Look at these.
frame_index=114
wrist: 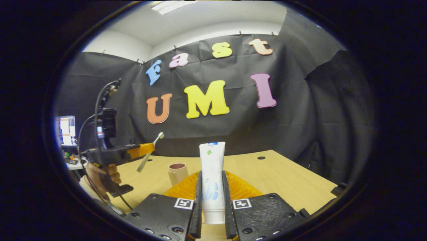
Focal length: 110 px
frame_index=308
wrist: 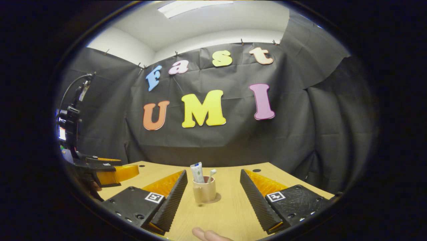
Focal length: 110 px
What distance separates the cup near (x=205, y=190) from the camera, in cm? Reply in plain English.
The estimated depth of the cup near (x=205, y=190) from the camera is 27.7 cm.
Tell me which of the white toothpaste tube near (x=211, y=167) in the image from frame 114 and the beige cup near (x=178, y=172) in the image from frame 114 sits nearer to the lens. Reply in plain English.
Of the beige cup near (x=178, y=172) in the image from frame 114 and the white toothpaste tube near (x=211, y=167) in the image from frame 114, the one nearer the lens is the white toothpaste tube.
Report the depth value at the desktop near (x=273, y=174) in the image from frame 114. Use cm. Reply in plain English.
The desktop near (x=273, y=174) in the image from frame 114 has a depth from the camera of 37.0 cm.
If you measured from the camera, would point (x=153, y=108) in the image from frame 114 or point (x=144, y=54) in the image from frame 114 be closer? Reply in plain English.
Out of point (x=153, y=108) in the image from frame 114 and point (x=144, y=54) in the image from frame 114, closest to the camera is point (x=153, y=108) in the image from frame 114.
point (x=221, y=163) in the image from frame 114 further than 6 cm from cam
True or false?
true
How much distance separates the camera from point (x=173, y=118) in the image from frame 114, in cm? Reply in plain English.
Point (x=173, y=118) in the image from frame 114 is at a depth of 92.3 cm.
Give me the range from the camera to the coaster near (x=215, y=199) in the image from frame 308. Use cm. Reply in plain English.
The picture puts the coaster near (x=215, y=199) in the image from frame 308 at a depth of 30.6 cm.
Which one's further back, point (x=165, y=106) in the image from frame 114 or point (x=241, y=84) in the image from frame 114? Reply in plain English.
Measured from the camera, the farther of point (x=165, y=106) in the image from frame 114 and point (x=241, y=84) in the image from frame 114 is point (x=165, y=106) in the image from frame 114.
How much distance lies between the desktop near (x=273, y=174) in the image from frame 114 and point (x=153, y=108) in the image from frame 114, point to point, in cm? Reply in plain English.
The desktop near (x=273, y=174) in the image from frame 114 and point (x=153, y=108) in the image from frame 114 sit about 119.1 cm from each other.
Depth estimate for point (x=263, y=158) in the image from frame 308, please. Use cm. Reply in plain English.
The camera is separated from point (x=263, y=158) in the image from frame 308 by 68.2 cm.
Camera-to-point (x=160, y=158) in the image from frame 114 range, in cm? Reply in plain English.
Along the camera's viewing axis, point (x=160, y=158) in the image from frame 114 is 83.0 cm out.
